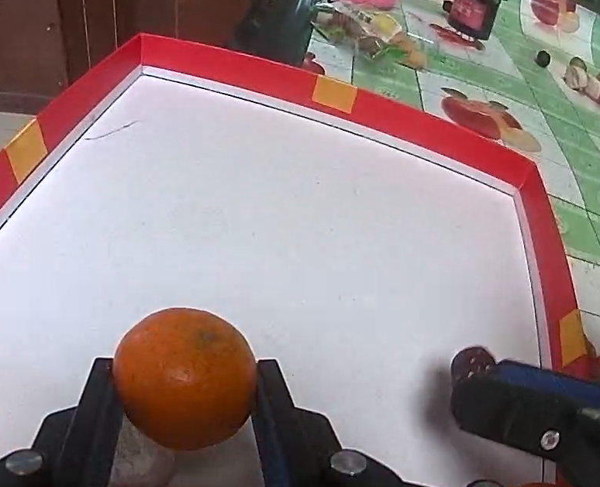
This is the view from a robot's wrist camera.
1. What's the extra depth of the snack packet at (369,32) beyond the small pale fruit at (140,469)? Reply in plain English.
by 10.0 in
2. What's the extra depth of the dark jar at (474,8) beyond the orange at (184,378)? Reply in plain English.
by 15.8 in
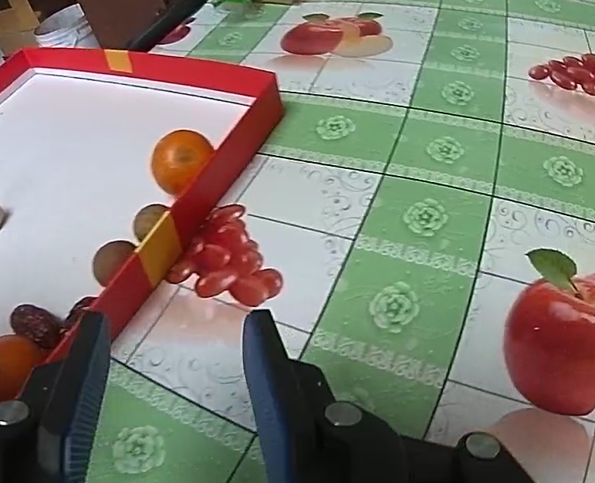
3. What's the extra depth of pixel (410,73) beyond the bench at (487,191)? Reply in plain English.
by 2.8 in
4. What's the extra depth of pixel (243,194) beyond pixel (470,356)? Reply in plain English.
by 2.9 in
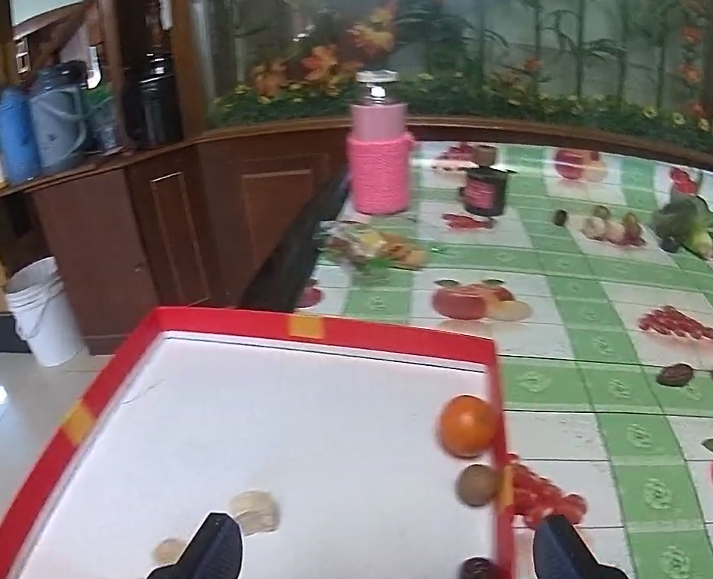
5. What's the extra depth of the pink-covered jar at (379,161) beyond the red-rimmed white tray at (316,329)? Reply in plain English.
by 9.1 in
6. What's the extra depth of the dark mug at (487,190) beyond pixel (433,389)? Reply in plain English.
by 10.9 in
